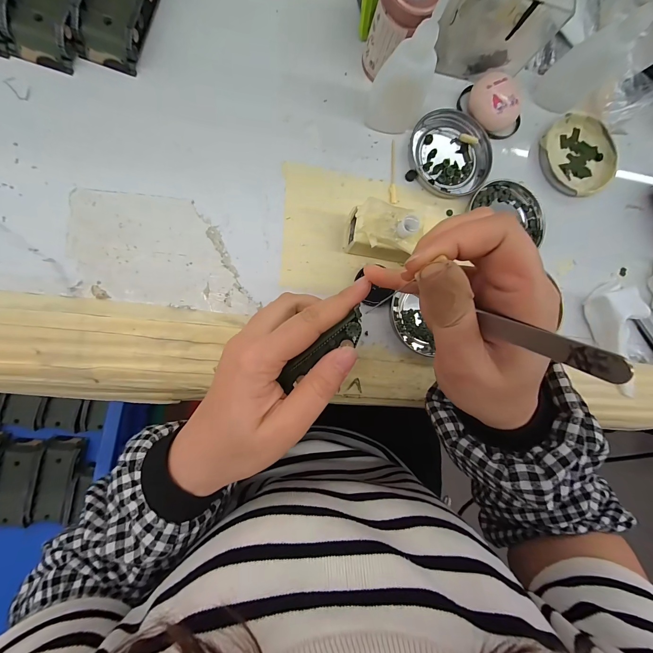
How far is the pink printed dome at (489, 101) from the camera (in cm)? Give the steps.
Edges: (493, 71), (493, 139)
Actual span ≈ 6.3 cm
Span in pixels = 139 - 71 = 68 px
Focal length ≈ 300 px
Distance = focal length * actual span / span in pixels = 300 * 6.3 / 68 = 27.8 cm
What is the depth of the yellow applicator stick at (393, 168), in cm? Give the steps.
Edges: (392, 140), (394, 204)
Actual span ≈ 5.8 cm
Span in pixels = sqrt((394 - 392)^2 + (204 - 140)^2) = 64 px
Distance = focal length * actual span / span in pixels = 300 * 5.8 / 64 = 27.2 cm
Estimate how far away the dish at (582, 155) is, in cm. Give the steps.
Edges: (578, 113), (578, 197)
Actual span ≈ 8.4 cm
Span in pixels = 197 - 113 = 84 px
Distance = focal length * actual span / span in pixels = 300 * 8.4 / 84 = 30.0 cm
